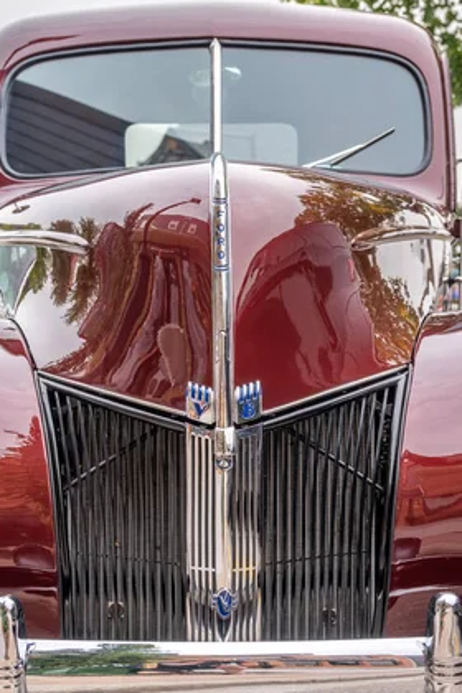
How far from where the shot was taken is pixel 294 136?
137 inches

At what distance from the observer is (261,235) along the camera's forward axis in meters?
2.36

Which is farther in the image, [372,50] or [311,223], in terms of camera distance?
[372,50]

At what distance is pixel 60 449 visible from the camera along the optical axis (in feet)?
7.59

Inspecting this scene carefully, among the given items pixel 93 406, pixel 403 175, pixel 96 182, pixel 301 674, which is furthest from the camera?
pixel 403 175

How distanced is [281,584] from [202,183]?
2.87 ft

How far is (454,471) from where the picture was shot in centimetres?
225

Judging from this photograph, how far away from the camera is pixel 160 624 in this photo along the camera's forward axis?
2.27 metres

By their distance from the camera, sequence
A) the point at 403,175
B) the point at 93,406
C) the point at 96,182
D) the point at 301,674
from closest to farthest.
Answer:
the point at 301,674, the point at 93,406, the point at 96,182, the point at 403,175

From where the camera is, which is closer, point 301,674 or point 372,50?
point 301,674

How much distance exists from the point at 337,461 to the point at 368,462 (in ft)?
0.23

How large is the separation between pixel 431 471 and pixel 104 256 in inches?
34.6

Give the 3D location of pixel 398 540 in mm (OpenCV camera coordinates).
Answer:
(340, 394, 2241)

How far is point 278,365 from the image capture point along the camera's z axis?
7.52ft

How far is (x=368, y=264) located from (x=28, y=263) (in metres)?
0.90

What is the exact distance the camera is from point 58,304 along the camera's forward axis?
2602 mm

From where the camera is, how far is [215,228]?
89.1 inches

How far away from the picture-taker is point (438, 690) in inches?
77.4

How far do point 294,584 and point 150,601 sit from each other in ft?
0.98

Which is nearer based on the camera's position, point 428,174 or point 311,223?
point 311,223

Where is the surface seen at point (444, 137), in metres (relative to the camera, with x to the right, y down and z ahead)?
(0.71, -0.69, 3.66)

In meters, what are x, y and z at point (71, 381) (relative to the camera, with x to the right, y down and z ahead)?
(-0.34, 0.08, 2.37)

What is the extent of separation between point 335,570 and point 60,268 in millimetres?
1003
